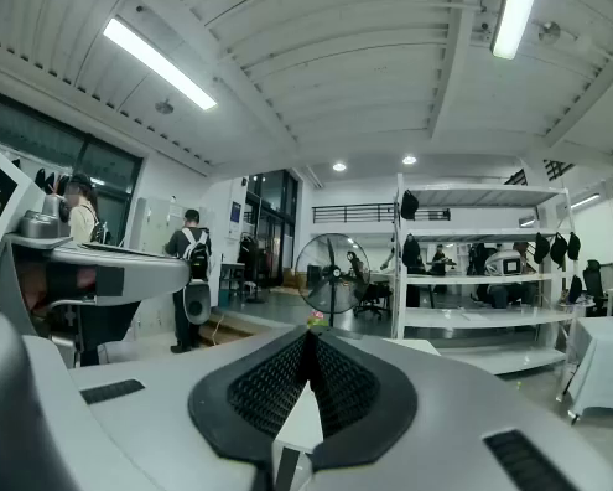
measured depth of the point at (265, 203):
5.45 metres
closest to lens, the point at (403, 120) or the point at (358, 231):
the point at (403, 120)
real distance the point at (253, 310) to the point at (265, 203):
3.37 metres
the point at (235, 315) depth estimate:
2.77 metres
depth at the point at (253, 310):
3.05 metres
direct distance the point at (358, 231)–the point at (235, 315):
5.87 metres
